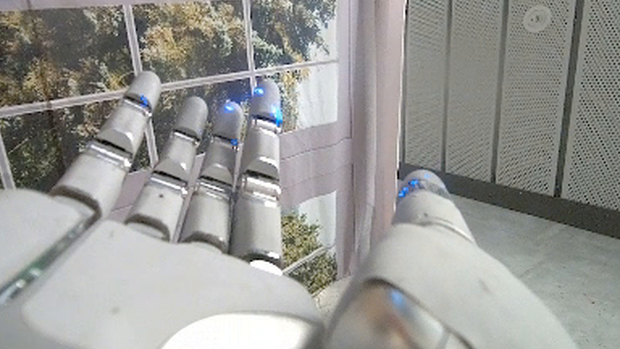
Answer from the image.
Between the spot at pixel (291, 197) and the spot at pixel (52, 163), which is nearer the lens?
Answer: spot at pixel (52, 163)
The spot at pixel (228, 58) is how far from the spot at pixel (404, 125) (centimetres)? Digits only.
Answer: 117.8
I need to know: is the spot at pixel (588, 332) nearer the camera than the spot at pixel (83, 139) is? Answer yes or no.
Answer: no
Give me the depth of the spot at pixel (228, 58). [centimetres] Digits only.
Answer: 59.6
